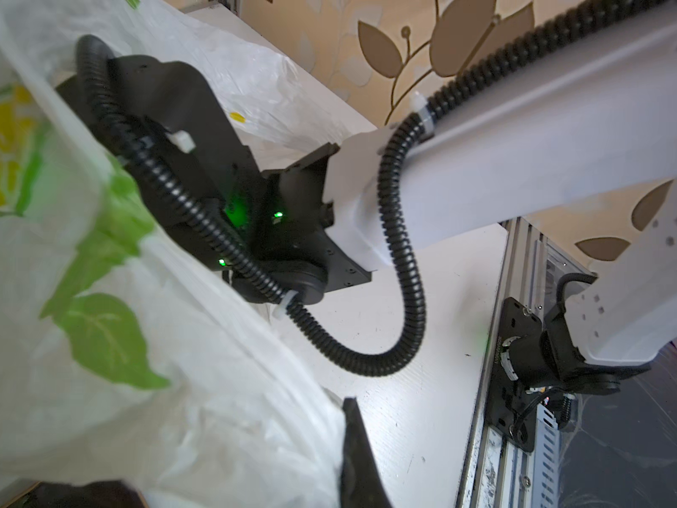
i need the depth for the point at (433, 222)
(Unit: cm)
12.8 centimeters.
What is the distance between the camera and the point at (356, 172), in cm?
12.9 centimeters.
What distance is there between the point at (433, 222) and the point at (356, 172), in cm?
4.1 centimeters.
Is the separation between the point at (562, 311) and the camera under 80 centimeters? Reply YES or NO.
YES.
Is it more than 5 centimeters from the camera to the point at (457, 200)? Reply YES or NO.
YES.
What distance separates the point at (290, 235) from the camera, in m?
0.143 meters.
